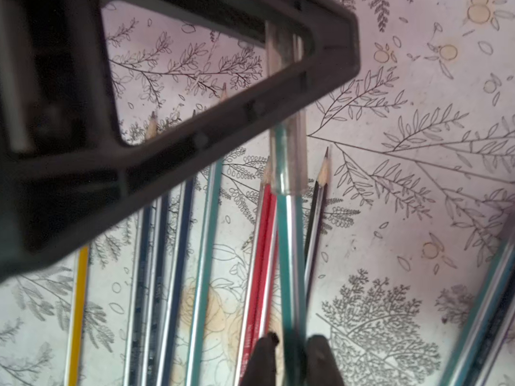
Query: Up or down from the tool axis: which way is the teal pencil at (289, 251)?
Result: Shift up.
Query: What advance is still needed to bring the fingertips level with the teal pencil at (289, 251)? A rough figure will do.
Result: Something like 1 centimeter.
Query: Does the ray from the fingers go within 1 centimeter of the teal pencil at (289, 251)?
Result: No
